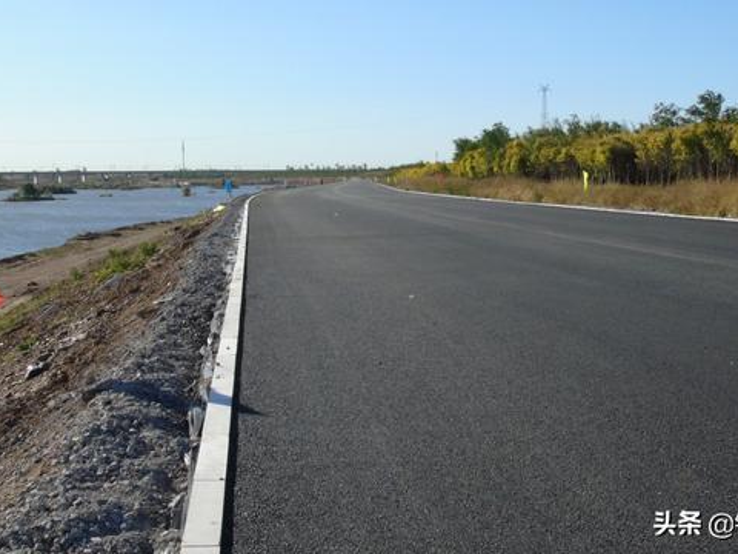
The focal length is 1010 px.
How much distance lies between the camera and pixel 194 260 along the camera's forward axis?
1977 cm

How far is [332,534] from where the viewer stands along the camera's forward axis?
4.57m

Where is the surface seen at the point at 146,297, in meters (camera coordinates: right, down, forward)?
(-3.76, 0.35, 17.20)

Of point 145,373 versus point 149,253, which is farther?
point 149,253

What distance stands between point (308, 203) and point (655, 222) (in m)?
27.1

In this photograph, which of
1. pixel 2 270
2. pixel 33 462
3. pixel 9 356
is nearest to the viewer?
pixel 33 462

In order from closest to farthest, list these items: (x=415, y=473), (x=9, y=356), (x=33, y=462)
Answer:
1. (x=415, y=473)
2. (x=33, y=462)
3. (x=9, y=356)

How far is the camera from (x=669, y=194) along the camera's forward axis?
31.4m

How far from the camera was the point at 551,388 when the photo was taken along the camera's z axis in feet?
23.1

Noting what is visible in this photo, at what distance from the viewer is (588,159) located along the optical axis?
52.2 metres

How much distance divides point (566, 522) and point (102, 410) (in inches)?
153

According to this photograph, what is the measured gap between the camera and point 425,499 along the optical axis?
4.94 metres

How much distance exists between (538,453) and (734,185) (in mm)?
24401

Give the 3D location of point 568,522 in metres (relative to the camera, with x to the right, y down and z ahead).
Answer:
(0.90, 1.11, 4.57)

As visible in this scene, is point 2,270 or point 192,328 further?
point 2,270

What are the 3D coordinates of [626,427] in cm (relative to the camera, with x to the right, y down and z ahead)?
(153, 89, 601)

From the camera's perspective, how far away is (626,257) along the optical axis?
16.0 m

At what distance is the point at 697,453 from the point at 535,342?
3375 mm

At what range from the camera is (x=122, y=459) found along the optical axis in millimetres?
6023

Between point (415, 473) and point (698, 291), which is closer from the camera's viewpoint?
point (415, 473)

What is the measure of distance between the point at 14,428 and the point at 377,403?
13.5 ft

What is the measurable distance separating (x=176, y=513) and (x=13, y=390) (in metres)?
7.92

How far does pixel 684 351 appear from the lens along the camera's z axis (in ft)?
26.7
